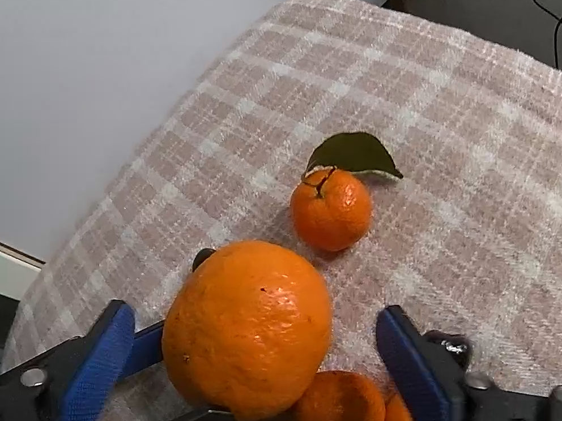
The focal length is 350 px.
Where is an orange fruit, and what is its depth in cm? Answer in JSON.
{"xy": [329, 205], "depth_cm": 14.5}
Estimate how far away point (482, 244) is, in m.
0.135
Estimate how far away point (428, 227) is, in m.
0.150
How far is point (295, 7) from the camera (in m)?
0.255
